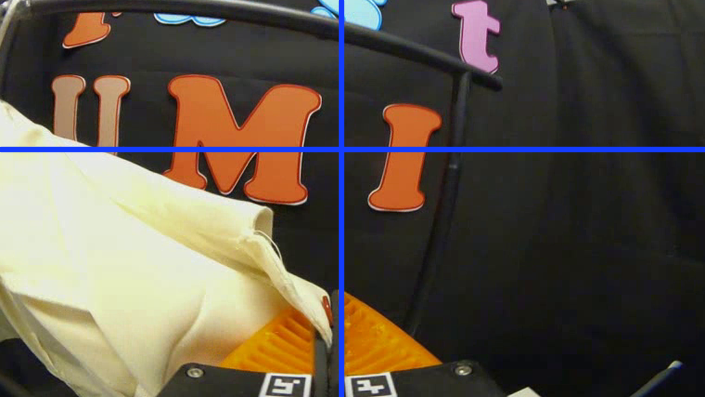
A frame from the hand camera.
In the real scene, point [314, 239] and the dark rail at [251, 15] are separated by 578 mm, point to point.
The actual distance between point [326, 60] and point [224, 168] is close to 363 mm.
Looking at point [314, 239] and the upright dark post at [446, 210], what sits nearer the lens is the upright dark post at [446, 210].
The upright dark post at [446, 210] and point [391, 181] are 427 mm apart.
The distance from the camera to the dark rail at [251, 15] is 149 mm.
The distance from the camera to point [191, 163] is 589 mm.
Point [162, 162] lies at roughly 574 mm from the camera.
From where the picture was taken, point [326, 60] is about 605 mm away.
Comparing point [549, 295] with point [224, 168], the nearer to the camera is point [224, 168].
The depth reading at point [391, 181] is 686 mm.
